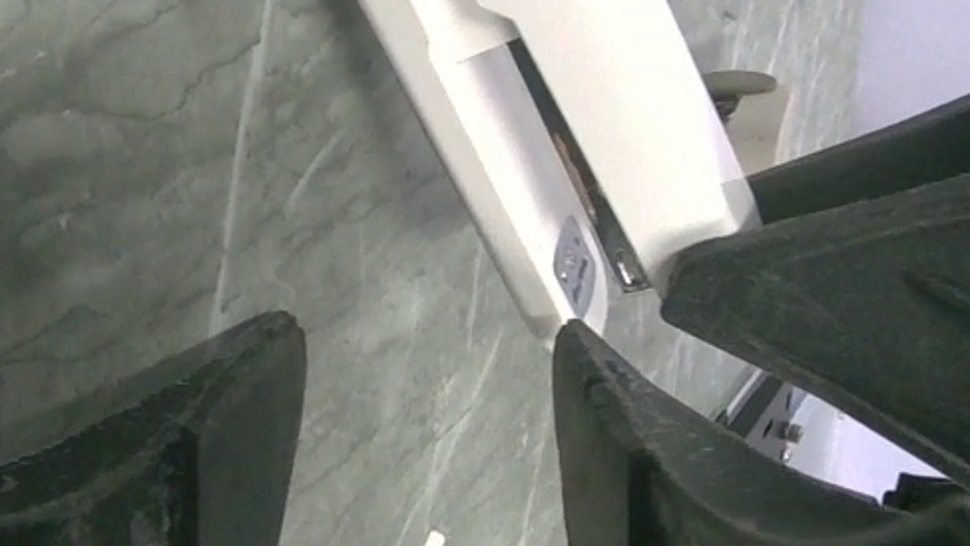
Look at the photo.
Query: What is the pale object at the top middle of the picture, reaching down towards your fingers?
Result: It's a white stapler with a small grey label near its tip.
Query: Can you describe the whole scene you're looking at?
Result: Dark gripper fingers reach in from the bottom and right over a grey-green surface with pale, marble-like streaks. A pale object with a narrow gap along its length lies at an angle near the top, close to the fingers. Some brighter, pale areas show along the right side.
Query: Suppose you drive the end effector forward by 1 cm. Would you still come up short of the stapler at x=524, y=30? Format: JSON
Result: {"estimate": true}
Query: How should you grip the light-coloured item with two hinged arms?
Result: Close your fingers gently across its sides, so you don't press the two arms together.
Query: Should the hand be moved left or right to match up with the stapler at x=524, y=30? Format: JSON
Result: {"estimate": "right"}
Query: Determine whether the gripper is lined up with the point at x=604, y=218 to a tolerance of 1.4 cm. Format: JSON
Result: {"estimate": false}
